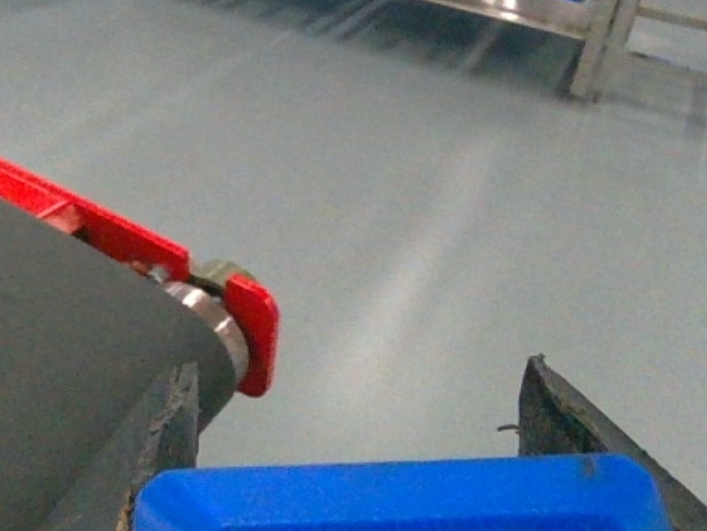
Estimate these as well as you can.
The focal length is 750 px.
**Figure out whether point (89, 336) or point (23, 504) is nearer the camera.**
Point (23, 504).

**How far is point (91, 483) from me, looking through this camera?**
70 mm.

**whether point (39, 286) is farther from the viewer than point (625, 515)**
Yes.

**What's the depth of point (46, 190) in this frame?**
518 mm.

